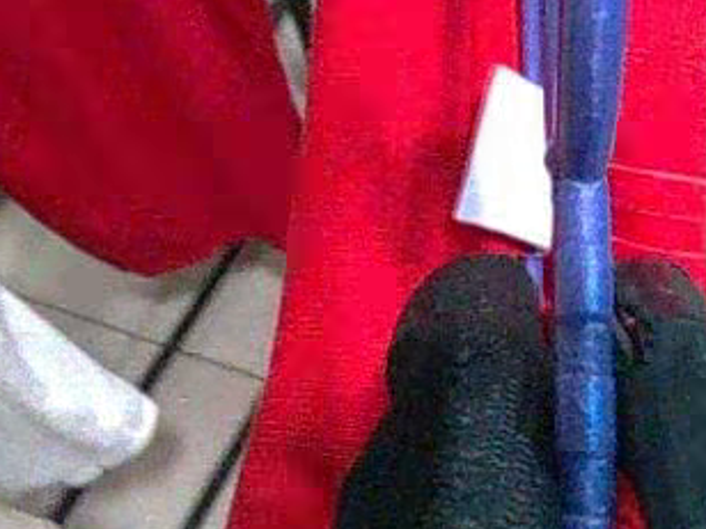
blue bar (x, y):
592,26
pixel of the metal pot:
no metal pot visible
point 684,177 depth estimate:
123 mm
